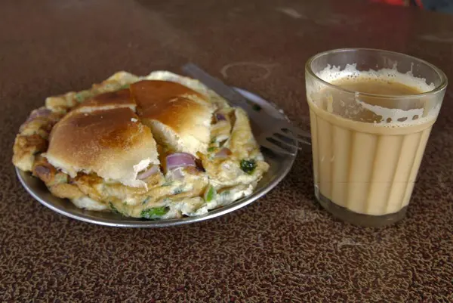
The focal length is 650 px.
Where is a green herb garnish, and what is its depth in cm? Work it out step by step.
Pixel: (155, 212)
Endpoints: (140, 215), (169, 209)
Apparent size = sqrt((169 - 140)**2 + (215 - 209)**2) = 30 px
Physical size ~ 1.6 cm
Distance from the camera = focal length * physical size / apparent size = 650 * 1.6 / 30 = 34.7 cm
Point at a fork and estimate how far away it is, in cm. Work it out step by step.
Pixel: (268, 123)
Endpoints: (186, 64), (300, 147)
Apparent size = sqrt((300 - 186)**2 + (147 - 64)**2) = 141 px
Physical size ~ 8.9 cm
Distance from the camera = focal length * physical size / apparent size = 650 * 8.9 / 141 = 41.0 cm
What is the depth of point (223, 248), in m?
0.350
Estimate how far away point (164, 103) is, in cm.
40.4
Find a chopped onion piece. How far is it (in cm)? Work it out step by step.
Pixel: (180, 160)
Endpoints: (167, 162), (194, 159)
Apparent size = sqrt((194 - 167)**2 + (162 - 159)**2) = 27 px
Physical size ~ 1.6 cm
Distance from the camera = focal length * physical size / apparent size = 650 * 1.6 / 27 = 38.5 cm
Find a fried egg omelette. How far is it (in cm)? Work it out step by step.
Pixel: (142, 148)
Endpoints: (15, 141), (262, 155)
Apparent size = sqrt((262 - 15)**2 + (155 - 141)**2) = 247 px
Physical size ~ 14.4 cm
Distance from the camera = focal length * physical size / apparent size = 650 * 14.4 / 247 = 37.9 cm
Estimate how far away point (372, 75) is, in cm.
36.8
